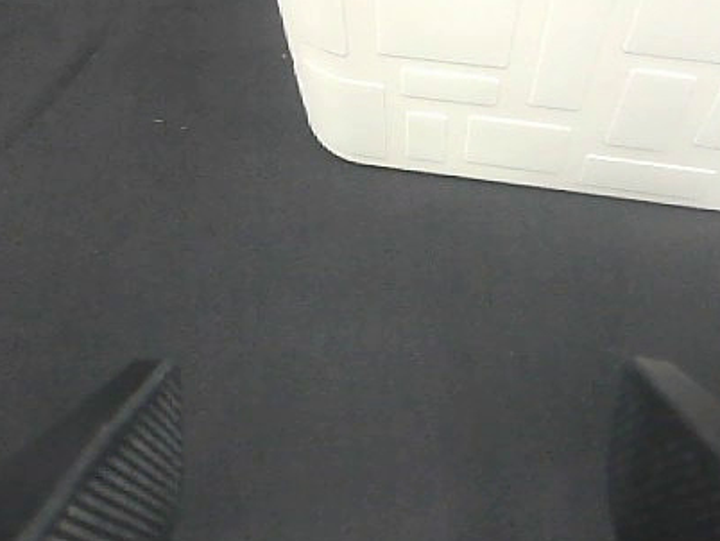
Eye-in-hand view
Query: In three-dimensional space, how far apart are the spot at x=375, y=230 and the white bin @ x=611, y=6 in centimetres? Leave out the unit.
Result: 14.3
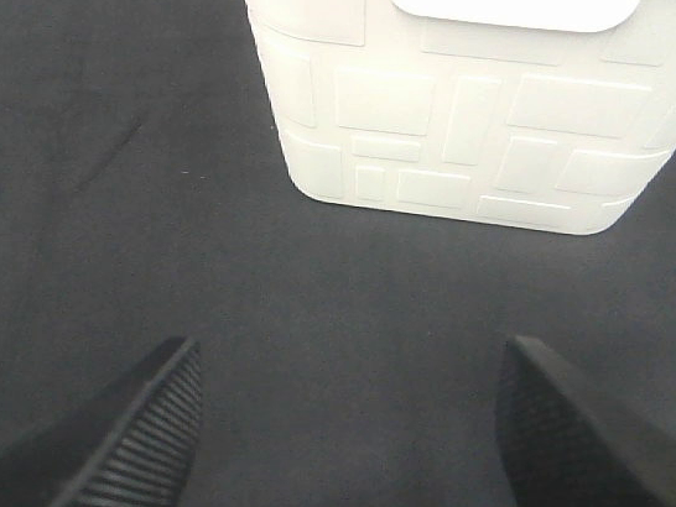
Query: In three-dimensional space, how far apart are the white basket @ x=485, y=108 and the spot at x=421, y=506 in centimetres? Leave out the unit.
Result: 19.1
